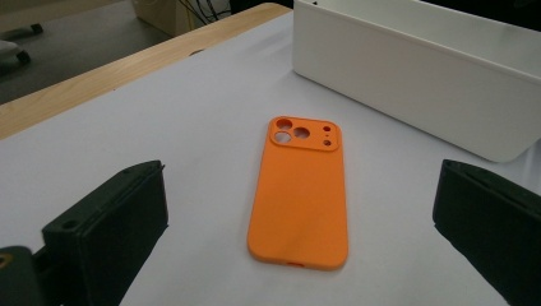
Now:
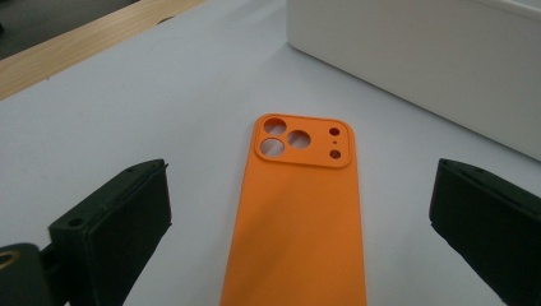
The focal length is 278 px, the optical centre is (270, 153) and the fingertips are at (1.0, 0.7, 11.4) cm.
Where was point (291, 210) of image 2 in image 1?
[296, 176]
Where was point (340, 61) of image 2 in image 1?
[331, 83]
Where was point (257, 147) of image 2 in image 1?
[272, 136]
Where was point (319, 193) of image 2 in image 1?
[316, 166]
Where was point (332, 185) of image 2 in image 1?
[325, 162]
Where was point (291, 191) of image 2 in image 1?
[296, 165]
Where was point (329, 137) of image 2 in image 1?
[323, 132]
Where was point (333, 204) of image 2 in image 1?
[325, 174]
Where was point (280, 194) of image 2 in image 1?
[288, 166]
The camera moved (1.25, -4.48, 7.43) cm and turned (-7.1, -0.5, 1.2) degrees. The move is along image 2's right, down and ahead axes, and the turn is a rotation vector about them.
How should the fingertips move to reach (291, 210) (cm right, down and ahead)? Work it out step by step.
Match in image 1: (296, 176)
Lens distortion: small
With the camera's turn undone = (296, 176) rotated by (7.1, 0.5, -1.2) degrees = (299, 141)
Shift in y = 141 - 210 = -69 px
Pixels from centre = 141 - 153 = -12 px
Depth = (focal length * move down - pixels from centre * move ahead) / shift = (278 * (-4.48) - (-12) * 7.43) / (-69) = (-1245.44 - (-89.16)) / (-69) = -1156.28 / (-69) = 16.8 cm
Right of the camera = (x - centre x) * depth / focal length = (291 - 270) * 16.8 / 278 = 1.3 cm
Down from the camera = (y - centre y) * depth / focal length = (210 - 153) * 16.8 / 278 = 3.4 cm
Offset = (right, down, depth) - fingertips = (1.3, 3.4, 16.8) - (1.0, 0.7, 11.4) = (0.3, 2.7, 5.4) cm
Between the fingers? no
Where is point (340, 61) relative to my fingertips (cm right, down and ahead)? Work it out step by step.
Match in image 1: (331, 83)
Lens distortion: small
With the camera's turn undone = (331, 83) rotated by (7.1, 0.5, -1.2) degrees = (334, 43)
Shift in y = 43 - 61 = -18 px
Pixels from centre = 43 - 153 = -110 px
Depth = (focal length * move down - pixels from centre * move ahead) / shift = (278 * (-4.48) - (-110) * 7.43) / (-18) = (-1245.44 - (-817.3)) / (-18) = -428.14 / (-18) = 23.8 cm
Right of the camera = (x - centre x) * depth / focal length = (340 - 270) * 23.8 / 278 = 6.0 cm
Down from the camera = (y - centre y) * depth / focal length = (61 - 153) * 23.8 / 278 = -7.9 cm
Offset = (right, down, depth) - fingertips = (6.0, -7.9, 23.8) - (1.0, 0.7, 11.4) = (5.0, -8.6, 12.4) cm
Between the fingers? no
